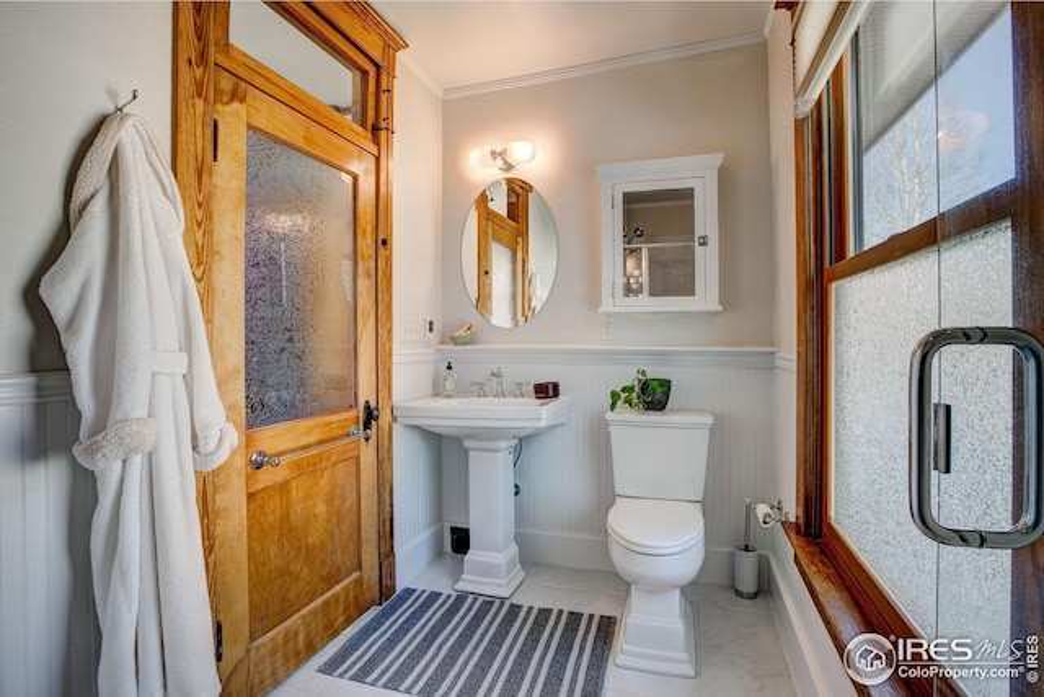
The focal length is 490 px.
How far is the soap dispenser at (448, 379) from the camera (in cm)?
260.2
